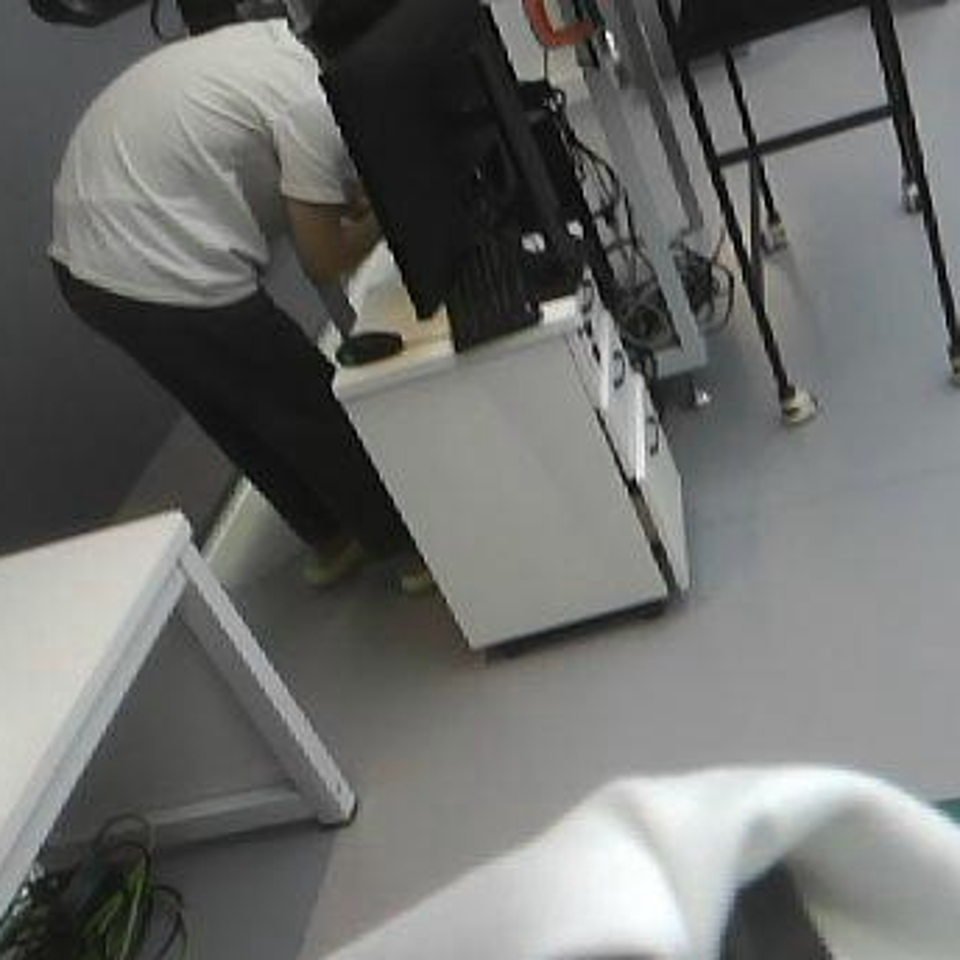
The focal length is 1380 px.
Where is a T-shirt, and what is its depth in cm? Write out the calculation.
Location: (216, 126)
Edge pixels: (87, 279), (313, 60)
Apparent size = √((313 - 87)² + (279 - 60)²) = 315 px
Physical size ≈ 52.1 cm
Depth = focal length · physical size / apparent size = 1380 · 52.1 / 315 = 228.2 cm
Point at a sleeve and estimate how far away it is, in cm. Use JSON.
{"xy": [311, 146], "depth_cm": 225.6}
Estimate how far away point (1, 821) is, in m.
1.492
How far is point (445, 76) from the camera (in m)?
2.116
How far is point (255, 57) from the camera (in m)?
2.243
